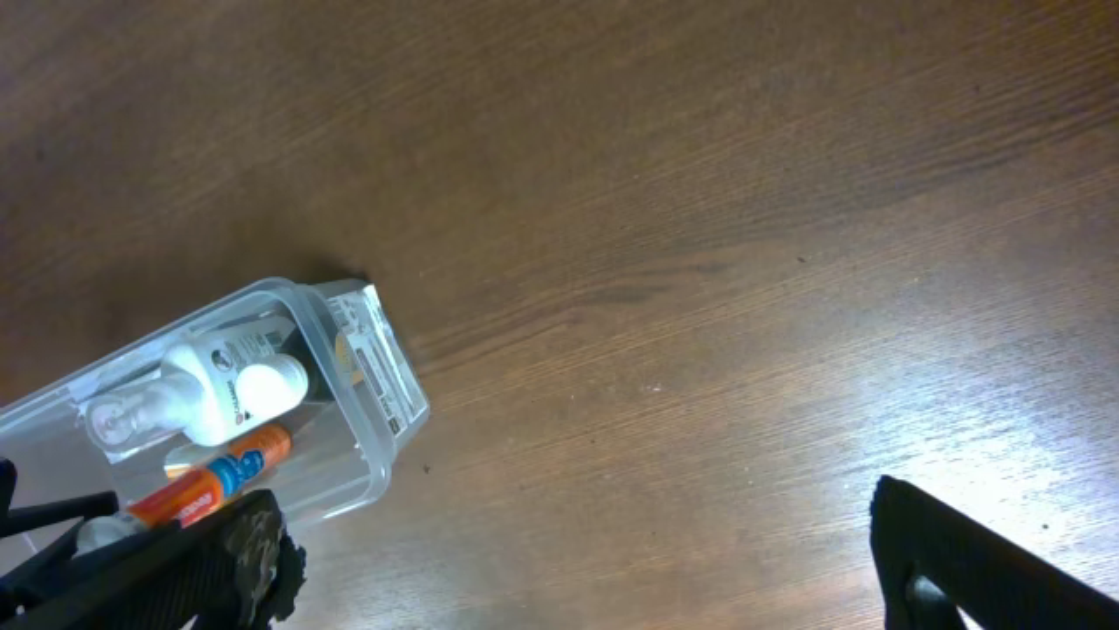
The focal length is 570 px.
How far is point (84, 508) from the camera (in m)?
0.306
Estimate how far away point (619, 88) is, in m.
0.340
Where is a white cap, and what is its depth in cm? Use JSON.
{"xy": [273, 382], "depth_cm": 28.6}
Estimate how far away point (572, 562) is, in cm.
40.9
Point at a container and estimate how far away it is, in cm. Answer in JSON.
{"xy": [88, 471], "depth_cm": 46.7}
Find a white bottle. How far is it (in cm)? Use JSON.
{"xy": [203, 403], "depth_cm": 30.6}
